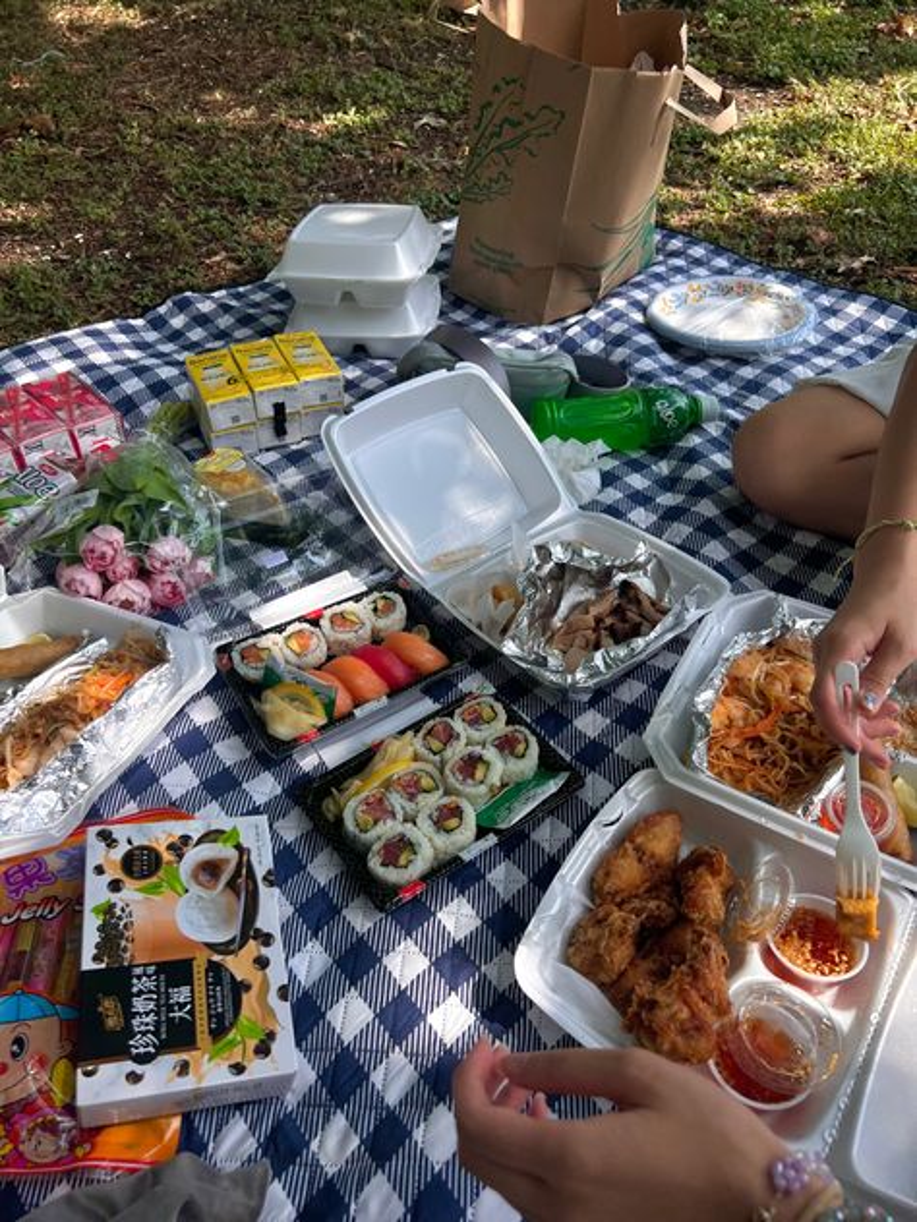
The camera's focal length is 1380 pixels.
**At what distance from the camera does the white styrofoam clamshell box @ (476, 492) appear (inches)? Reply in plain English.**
Along the camera's viewing axis, the white styrofoam clamshell box @ (476, 492) is 45.9 inches out.

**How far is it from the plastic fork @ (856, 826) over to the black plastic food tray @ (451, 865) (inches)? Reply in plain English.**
Going straight from the plastic fork @ (856, 826) to the black plastic food tray @ (451, 865) covers 10.1 inches.

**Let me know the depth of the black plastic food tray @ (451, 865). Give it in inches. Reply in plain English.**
The estimated depth of the black plastic food tray @ (451, 865) from the camera is 35.7 inches.

